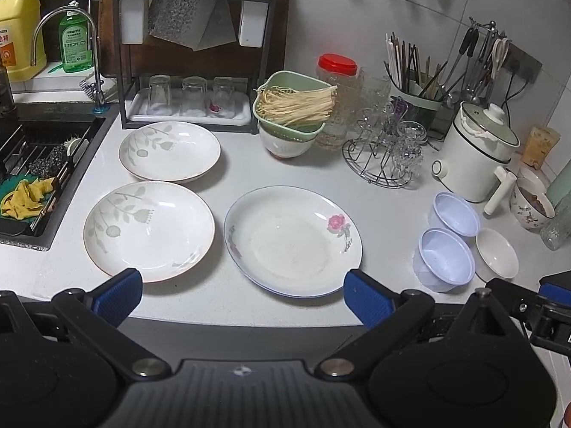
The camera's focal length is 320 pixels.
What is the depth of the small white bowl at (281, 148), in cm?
61.9
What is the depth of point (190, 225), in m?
0.466
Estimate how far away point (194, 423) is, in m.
0.044
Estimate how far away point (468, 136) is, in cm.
55.7
